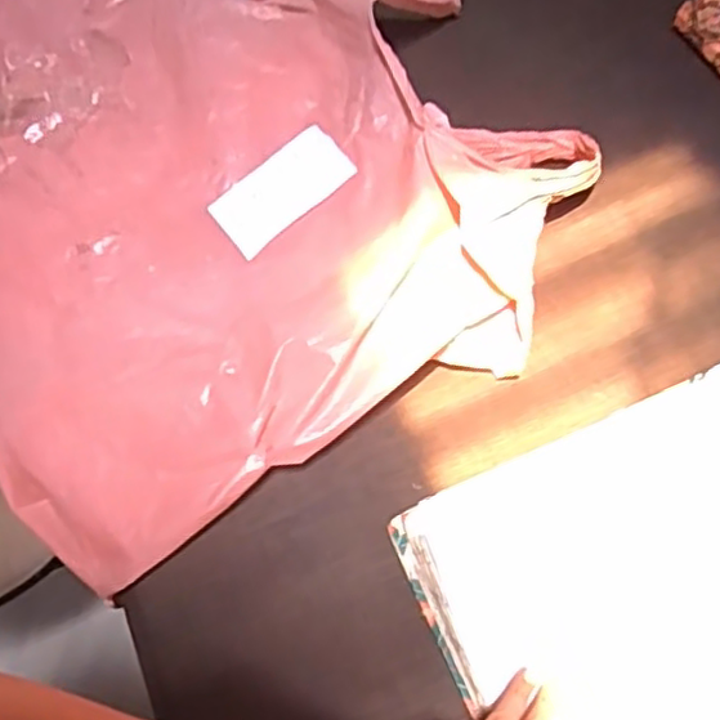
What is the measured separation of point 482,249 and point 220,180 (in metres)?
0.218

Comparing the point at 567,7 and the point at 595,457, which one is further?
the point at 567,7

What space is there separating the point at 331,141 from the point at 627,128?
24.6 cm

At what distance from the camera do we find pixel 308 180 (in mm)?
612

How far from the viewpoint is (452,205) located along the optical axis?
53.4cm

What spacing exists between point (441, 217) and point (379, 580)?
0.244m

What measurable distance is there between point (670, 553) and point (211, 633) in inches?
11.90

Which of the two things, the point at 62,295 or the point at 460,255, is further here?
the point at 62,295

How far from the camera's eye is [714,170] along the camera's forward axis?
24.49 inches

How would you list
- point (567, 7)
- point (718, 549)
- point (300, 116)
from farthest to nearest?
1. point (567, 7)
2. point (300, 116)
3. point (718, 549)

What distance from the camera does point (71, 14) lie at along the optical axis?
2.362ft

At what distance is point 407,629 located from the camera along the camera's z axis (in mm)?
491

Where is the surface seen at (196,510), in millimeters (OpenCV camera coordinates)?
(-106, 99, 519)

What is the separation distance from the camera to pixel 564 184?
574mm

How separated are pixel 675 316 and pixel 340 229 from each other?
25.1 centimetres

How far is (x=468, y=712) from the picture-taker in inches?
18.10

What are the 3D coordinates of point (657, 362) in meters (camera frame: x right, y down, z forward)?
(0.212, 0.002, 0.555)

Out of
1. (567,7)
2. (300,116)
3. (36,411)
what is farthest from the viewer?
(567,7)

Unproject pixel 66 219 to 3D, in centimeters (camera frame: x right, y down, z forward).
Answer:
(-22.3, -10.5, 63.0)

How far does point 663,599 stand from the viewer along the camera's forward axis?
0.486m

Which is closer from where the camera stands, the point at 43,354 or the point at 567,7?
the point at 43,354

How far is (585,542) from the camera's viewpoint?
50.4cm

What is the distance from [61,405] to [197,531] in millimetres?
134
